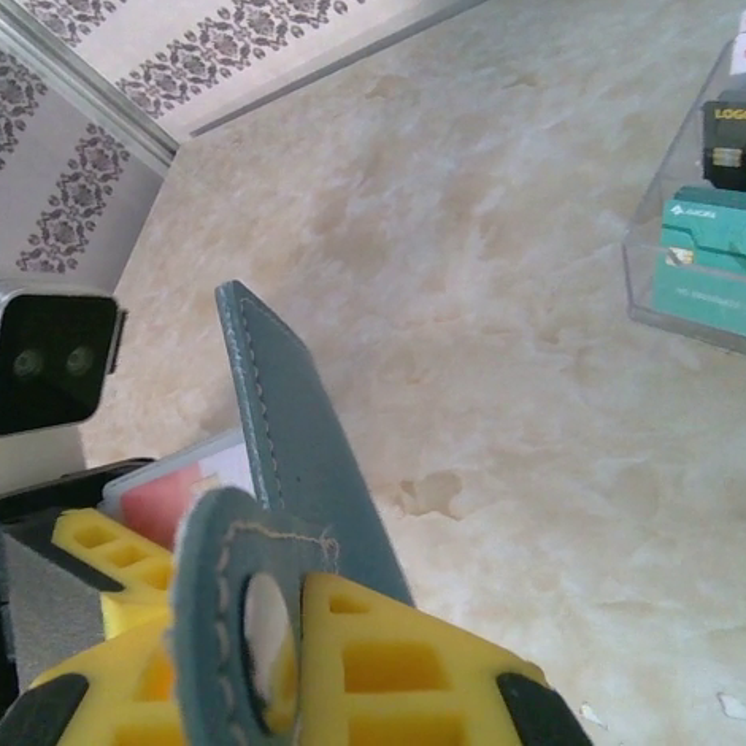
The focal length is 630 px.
Q1. A gripper starting at the camera moves straight at a fixed speed. Which of the teal card at 726,278 or the reddish card at 170,492 takes more time to reach?
A1. the teal card

Q2. If a robot told to pick up whichever of the teal card at 726,278 or the reddish card at 170,492 is on the right grabbed the wrong one, which did it grab?
A2. the reddish card

Q3. When pixel columns are numbered from the right, which object has the smaller column index, the teal card at 726,278 or the reddish card at 170,492?
A3. the teal card

Q4. Which is safer from a crop that removes the bottom part of the photo, the reddish card at 170,492 or the teal card at 726,278?
A4. the teal card

